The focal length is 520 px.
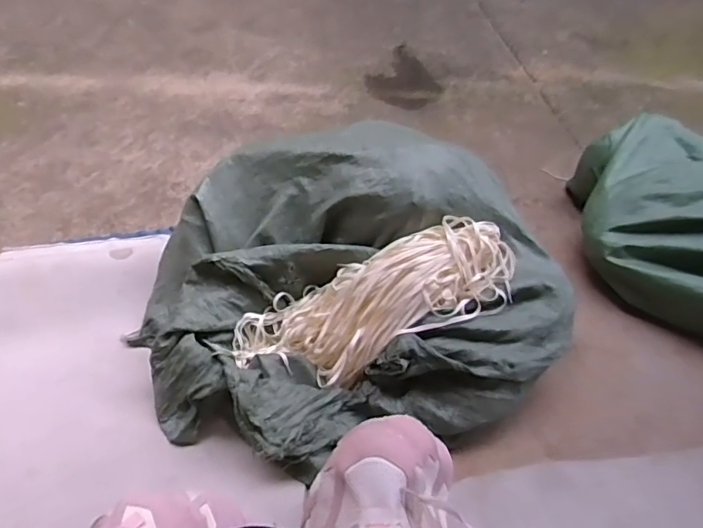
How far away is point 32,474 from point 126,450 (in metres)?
0.156

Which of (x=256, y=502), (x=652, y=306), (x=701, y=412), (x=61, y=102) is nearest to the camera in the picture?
(x=256, y=502)

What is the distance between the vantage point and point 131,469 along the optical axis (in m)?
0.904

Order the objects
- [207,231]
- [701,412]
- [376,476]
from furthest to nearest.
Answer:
[701,412] → [207,231] → [376,476]

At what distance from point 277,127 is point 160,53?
63.8 cm

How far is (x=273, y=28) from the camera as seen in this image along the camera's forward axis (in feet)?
6.990

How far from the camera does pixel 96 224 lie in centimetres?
129.0

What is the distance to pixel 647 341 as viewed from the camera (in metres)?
1.217

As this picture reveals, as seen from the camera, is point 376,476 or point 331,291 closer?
point 376,476

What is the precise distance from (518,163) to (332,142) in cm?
86.1

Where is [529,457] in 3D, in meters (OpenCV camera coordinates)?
(0.326, 0.356, 0.977)

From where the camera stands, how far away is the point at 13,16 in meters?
1.981

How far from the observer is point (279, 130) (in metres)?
1.661

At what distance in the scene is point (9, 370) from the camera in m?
0.989

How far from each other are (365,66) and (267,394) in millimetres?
1557

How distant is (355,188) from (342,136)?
4.57 inches

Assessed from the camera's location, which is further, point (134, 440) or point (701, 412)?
point (701, 412)

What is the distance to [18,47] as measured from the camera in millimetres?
1847

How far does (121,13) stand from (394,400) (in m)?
2.004

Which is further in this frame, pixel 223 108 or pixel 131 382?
pixel 223 108

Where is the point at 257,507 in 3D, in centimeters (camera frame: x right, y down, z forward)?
(-16.5, 42.5, 90.6)

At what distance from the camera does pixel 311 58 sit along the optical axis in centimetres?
209.5

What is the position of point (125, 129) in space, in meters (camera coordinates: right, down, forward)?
(-0.685, -0.407, 1.554)
